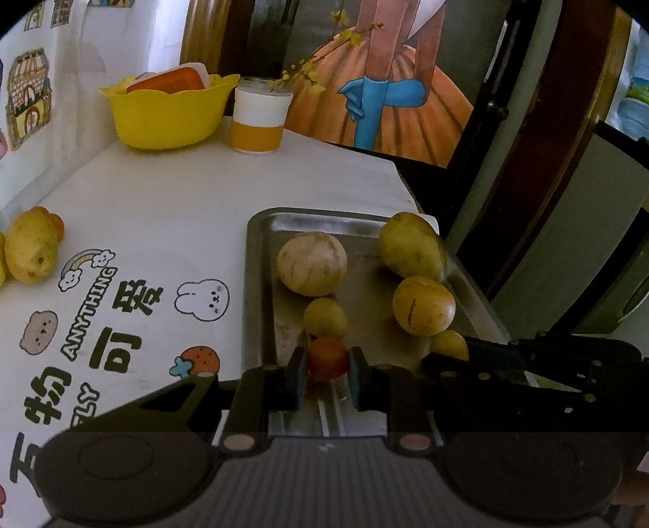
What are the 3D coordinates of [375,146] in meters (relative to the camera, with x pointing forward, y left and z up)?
(0.823, -0.142, 0.401)

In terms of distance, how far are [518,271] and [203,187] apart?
2.698 feet

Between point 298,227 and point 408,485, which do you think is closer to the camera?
point 408,485

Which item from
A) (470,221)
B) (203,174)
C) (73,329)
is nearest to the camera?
(73,329)

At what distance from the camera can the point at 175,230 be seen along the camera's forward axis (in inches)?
9.70

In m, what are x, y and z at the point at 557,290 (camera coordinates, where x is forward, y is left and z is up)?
(0.591, -0.577, -0.021)

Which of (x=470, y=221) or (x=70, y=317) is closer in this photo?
(x=70, y=317)

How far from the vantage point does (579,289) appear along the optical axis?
0.524 m

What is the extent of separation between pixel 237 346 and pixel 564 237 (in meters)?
0.778

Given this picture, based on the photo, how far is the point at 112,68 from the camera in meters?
0.281

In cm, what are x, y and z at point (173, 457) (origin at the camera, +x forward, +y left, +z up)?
(4.9, 3.2, -3.7)

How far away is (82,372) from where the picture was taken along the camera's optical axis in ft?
0.435

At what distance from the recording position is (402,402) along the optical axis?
0.076 m

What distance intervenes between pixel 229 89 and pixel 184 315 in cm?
32.3

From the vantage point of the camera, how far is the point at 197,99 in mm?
299

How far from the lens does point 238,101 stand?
349 mm

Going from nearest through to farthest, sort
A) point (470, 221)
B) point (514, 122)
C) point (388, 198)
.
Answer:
point (388, 198), point (514, 122), point (470, 221)

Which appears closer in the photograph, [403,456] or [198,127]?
[403,456]

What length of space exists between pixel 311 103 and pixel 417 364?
28.84 inches

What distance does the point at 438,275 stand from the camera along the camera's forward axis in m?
0.240

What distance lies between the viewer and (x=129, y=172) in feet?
0.996

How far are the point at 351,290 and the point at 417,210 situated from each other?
0.217 m
